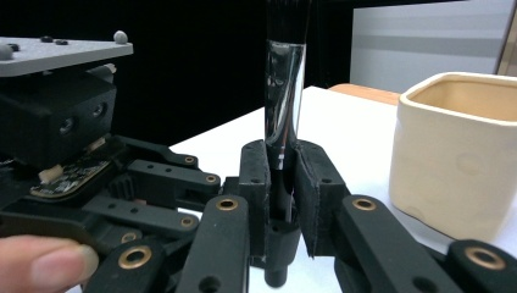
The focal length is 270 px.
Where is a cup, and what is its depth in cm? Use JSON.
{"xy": [452, 171], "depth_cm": 18.3}
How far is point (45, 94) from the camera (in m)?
0.102
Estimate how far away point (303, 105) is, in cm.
49.1
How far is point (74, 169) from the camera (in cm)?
12.1
